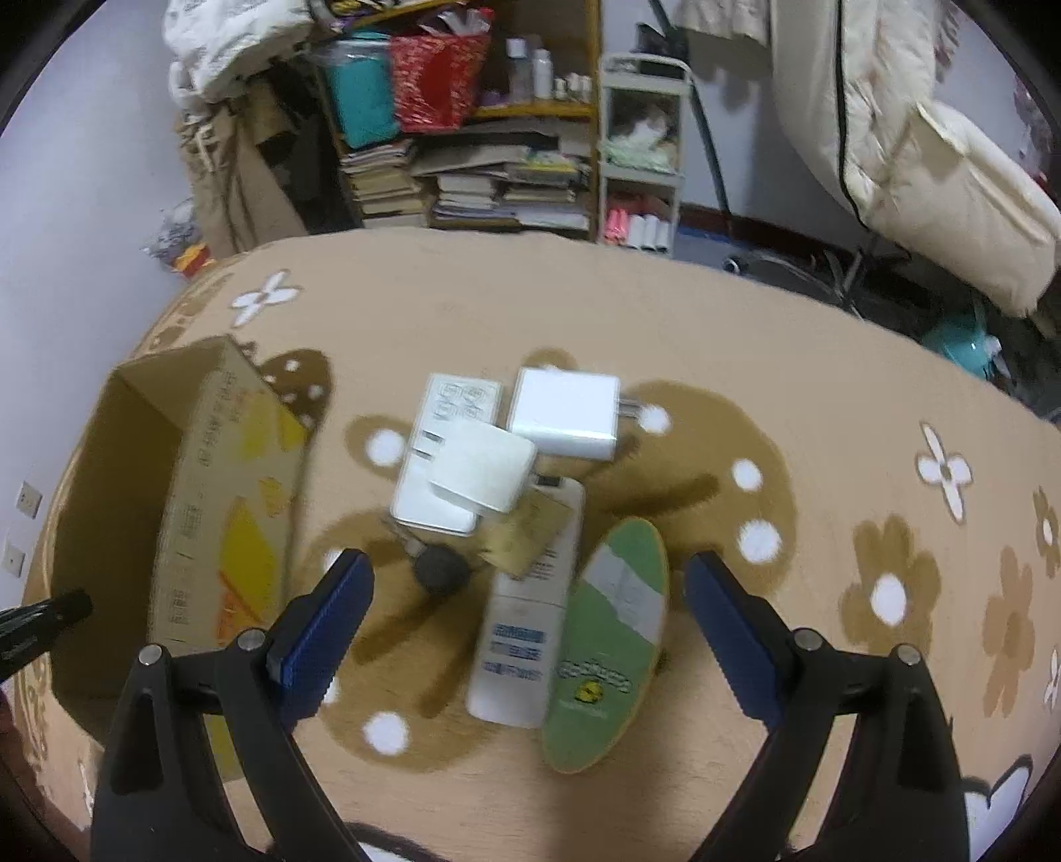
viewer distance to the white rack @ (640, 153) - 72.7 cm
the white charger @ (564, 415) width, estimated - 6.4 cm
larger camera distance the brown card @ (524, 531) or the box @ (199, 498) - the brown card
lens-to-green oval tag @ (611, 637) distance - 19.0 cm
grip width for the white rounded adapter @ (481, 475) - 5.2 cm
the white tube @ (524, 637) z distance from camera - 18.6 cm
